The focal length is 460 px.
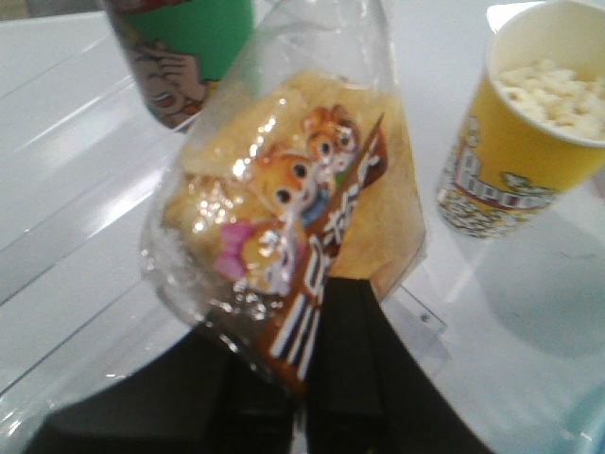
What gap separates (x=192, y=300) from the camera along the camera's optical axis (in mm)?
90

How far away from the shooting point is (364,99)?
0.474ft

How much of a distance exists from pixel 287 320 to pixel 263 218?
0.070 feet

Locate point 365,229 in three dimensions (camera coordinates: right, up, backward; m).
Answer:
(0.020, -0.008, -0.150)

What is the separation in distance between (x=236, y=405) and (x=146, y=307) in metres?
0.352

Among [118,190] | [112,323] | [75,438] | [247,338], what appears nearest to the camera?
[75,438]

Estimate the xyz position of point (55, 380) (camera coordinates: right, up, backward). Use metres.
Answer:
(-0.199, -0.140, -0.374)

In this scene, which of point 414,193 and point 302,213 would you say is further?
point 414,193

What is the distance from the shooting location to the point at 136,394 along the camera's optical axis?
7.0cm

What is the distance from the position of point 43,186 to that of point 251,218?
0.438 metres

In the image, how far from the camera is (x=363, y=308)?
101 mm

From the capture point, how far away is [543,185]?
32.0cm

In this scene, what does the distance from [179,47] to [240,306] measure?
0.144 m

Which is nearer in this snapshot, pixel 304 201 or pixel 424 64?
pixel 304 201

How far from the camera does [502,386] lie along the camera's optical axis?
373mm

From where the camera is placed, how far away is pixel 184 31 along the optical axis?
0.623ft

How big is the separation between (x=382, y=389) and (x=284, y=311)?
2.4 cm

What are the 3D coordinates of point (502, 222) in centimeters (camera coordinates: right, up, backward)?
(16.7, -1.4, -39.0)

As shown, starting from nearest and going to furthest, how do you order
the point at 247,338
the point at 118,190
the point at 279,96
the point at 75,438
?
the point at 75,438
the point at 247,338
the point at 279,96
the point at 118,190

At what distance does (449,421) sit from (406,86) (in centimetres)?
48.5

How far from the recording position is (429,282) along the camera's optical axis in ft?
1.354

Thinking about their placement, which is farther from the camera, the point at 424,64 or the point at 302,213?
the point at 424,64

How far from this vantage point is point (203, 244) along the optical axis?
93 millimetres
